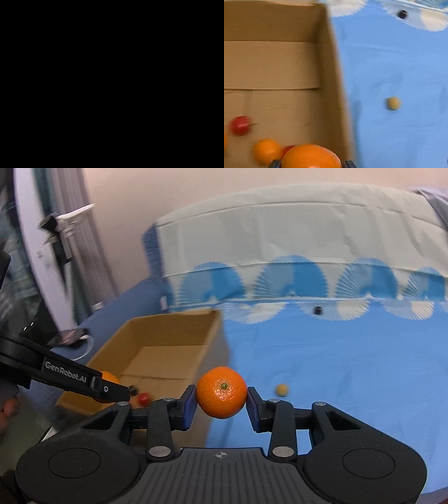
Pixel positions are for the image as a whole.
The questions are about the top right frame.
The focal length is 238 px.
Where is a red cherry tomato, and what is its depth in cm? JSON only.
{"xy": [240, 125], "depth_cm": 34.6}
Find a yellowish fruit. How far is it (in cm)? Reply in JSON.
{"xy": [392, 102], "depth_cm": 44.5}
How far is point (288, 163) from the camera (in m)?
0.13
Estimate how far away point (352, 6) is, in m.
0.63
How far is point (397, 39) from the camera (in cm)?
57.5
